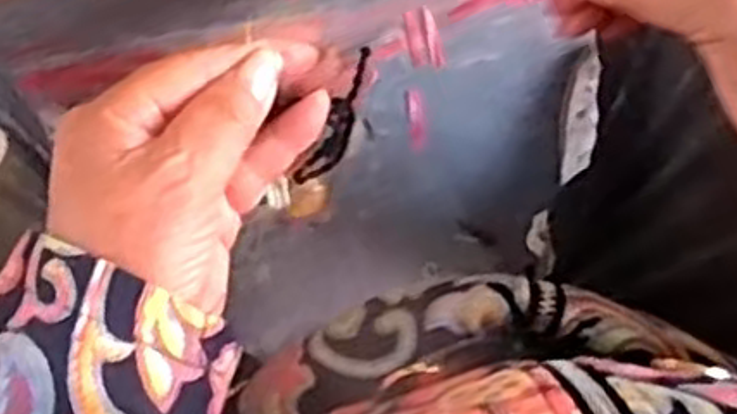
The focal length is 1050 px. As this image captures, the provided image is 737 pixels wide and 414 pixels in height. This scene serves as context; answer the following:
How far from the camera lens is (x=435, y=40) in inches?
34.48

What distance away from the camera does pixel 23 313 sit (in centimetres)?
29.0

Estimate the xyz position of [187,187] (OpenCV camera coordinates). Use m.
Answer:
(-0.052, -0.006, 0.300)

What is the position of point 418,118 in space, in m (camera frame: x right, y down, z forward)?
(0.040, -0.075, 0.894)

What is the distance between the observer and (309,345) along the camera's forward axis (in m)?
0.394

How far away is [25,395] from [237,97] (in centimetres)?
10.8

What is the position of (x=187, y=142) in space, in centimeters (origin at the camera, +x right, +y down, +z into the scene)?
(-5.4, -1.9, 30.6)

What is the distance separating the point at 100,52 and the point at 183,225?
56.4 centimetres

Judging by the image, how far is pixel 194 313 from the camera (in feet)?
0.987

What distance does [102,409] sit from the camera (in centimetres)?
28.8

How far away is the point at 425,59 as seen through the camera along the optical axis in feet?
2.896

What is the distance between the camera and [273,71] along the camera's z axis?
33.3 centimetres

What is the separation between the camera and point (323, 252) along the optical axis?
2.836ft

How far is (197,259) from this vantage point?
306 millimetres
